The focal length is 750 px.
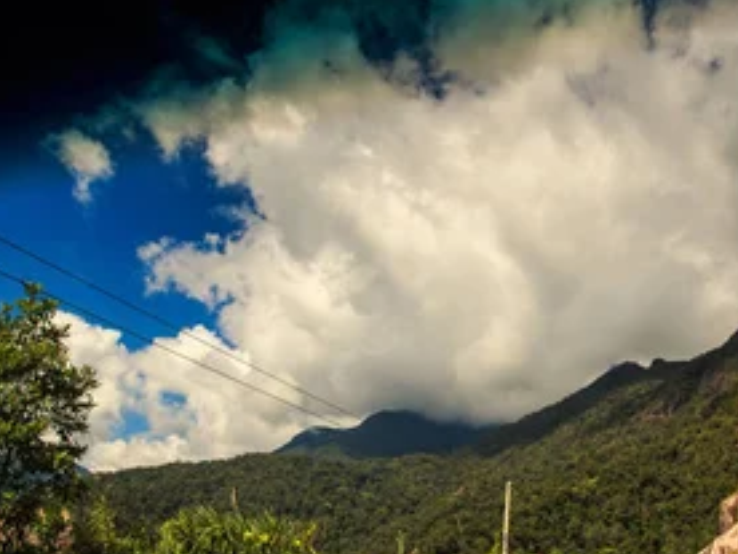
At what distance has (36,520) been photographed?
850 cm

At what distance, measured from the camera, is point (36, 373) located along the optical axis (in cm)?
911

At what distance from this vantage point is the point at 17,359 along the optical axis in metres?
8.94

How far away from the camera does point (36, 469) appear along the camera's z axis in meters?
8.71
